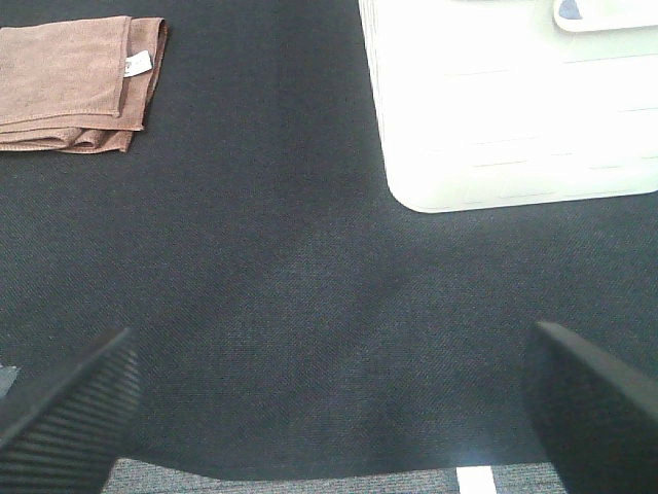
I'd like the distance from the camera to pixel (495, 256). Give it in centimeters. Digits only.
37.6
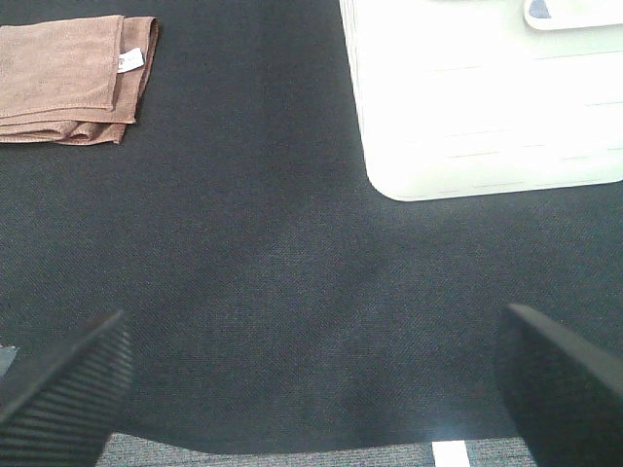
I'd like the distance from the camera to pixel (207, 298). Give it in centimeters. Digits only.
36.3
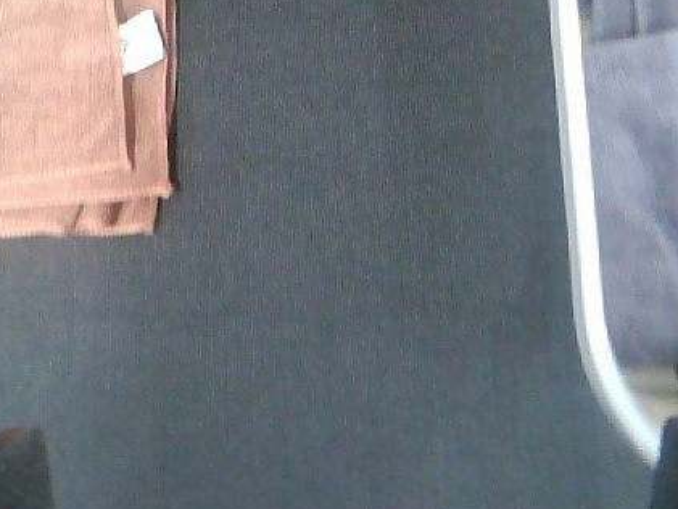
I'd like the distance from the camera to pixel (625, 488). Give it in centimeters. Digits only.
38.0
